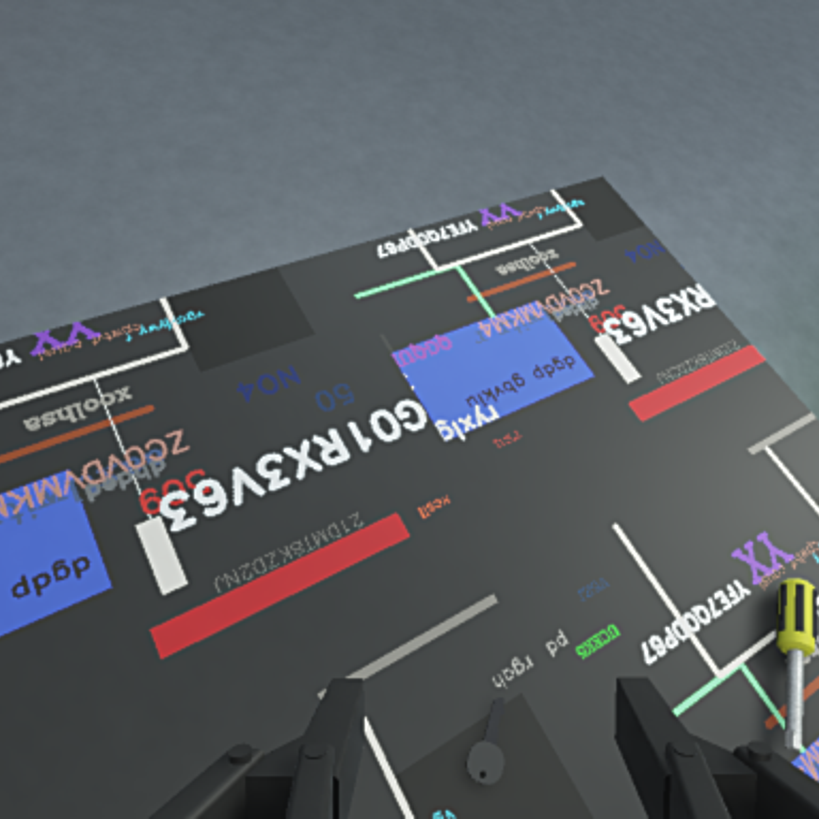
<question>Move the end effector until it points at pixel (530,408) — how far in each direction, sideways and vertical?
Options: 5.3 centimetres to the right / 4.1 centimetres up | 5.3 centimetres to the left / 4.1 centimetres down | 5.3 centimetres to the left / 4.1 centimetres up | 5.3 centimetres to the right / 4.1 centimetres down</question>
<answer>5.3 centimetres to the right / 4.1 centimetres up</answer>
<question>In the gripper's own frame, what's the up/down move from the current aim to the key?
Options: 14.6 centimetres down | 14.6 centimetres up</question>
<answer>14.6 centimetres down</answer>
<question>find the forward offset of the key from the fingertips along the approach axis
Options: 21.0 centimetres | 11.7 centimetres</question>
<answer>21.0 centimetres</answer>
